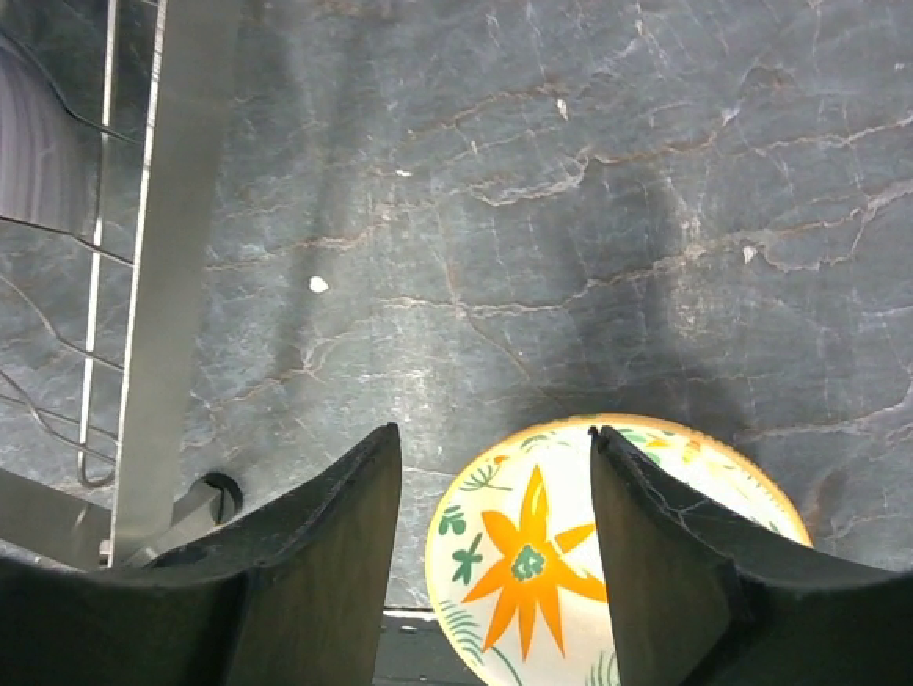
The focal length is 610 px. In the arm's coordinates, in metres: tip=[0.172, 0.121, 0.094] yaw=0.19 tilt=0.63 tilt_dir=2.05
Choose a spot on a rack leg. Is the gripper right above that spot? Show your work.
Rack leg: at (173, 283)
Where the gripper would land: (541, 359)
Offset right in the image ≈ -0.099 m
Offset up in the image ≈ 0.034 m
Image right, in the arm's axes = (cos(yaw), sin(yaw)) = (cos(0.19), sin(0.19)) = (0.982, 0.189)
Image up, in the arm's axes = (-sin(yaw), cos(yaw)) = (-0.189, 0.982)
Move = offset right * image right + offset up * image up = -0.099 * (0.982, 0.189) + 0.034 * (-0.189, 0.982) = (-0.104, 0.015) m
New position = tip + move = (0.172, 0.121) + (-0.104, 0.015) = (0.068, 0.136) m
Distance to move = sqrt((-0.104)^2 + 0.015^2) = 0.105 m
Lined up (within 0.02 m)? 0.105 >= 0.02, so no
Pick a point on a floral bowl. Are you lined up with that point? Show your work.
Floral bowl: at (526, 573)
Where the gripper would land: (541, 359)
Offset right in the image ≈ -0.001 m
Offset up in the image ≈ -0.079 m
Image right, in the arm's axes = (cos(yaw), sin(yaw)) = (cos(0.19), sin(0.19)) = (0.982, 0.189)
Image up, in the arm's axes = (-sin(yaw), cos(yaw)) = (-0.189, 0.982)
Move = offset right * image right + offset up * image up = -0.001 * (0.982, 0.189) + (-0.079) * (-0.189, 0.982) = (0.014, -0.078) m
New position = tip + move = (0.172, 0.121) + (0.014, -0.078) = (0.186, 0.043) m
Distance to move = sqrt(0.014^2 + (-0.078)^2) = 0.079 m
Lined up (within 0.02 m)? 0.079 >= 0.02, so no
